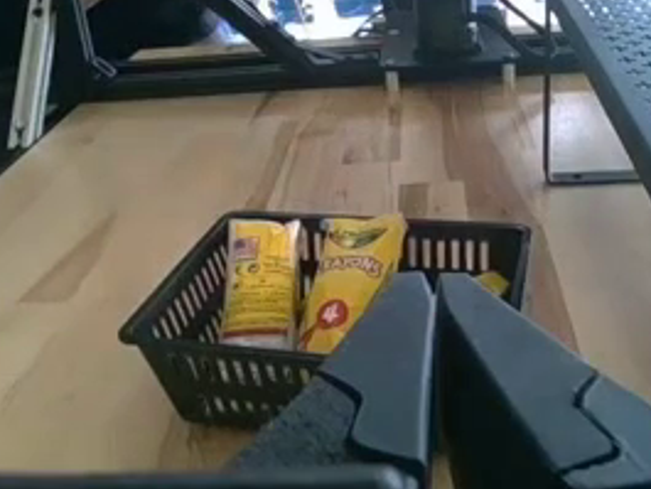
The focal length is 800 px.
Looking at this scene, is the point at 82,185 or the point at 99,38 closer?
the point at 82,185

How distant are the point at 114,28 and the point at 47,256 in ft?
1.256

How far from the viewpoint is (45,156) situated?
661 millimetres

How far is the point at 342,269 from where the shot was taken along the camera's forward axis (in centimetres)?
35.0

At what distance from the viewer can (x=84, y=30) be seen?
2.475 feet

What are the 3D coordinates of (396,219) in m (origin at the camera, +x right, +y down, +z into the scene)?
(0.033, -0.012, 0.369)

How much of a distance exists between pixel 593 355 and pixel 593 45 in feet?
0.464

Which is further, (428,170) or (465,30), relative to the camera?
(465,30)

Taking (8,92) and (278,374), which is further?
(8,92)

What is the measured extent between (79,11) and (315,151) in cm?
29.9

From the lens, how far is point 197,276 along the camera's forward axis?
14.85 inches

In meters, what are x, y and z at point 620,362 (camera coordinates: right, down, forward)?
(0.134, 0.053, 0.359)

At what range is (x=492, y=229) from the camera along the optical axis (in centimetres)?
37.1

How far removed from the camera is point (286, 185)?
0.563 metres

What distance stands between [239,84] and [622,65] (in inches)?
20.06

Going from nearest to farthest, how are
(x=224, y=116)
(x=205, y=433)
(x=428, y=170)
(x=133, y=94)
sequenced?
1. (x=205, y=433)
2. (x=428, y=170)
3. (x=224, y=116)
4. (x=133, y=94)

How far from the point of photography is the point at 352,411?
6.8cm

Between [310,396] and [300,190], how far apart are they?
19.07 inches

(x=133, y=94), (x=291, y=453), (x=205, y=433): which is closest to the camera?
(x=291, y=453)

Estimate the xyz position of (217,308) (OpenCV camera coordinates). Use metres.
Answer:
(-0.050, 0.029, 0.384)

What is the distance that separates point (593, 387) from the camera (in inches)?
2.83

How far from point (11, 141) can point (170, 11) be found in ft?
0.779

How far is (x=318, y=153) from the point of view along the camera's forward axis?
0.606 m
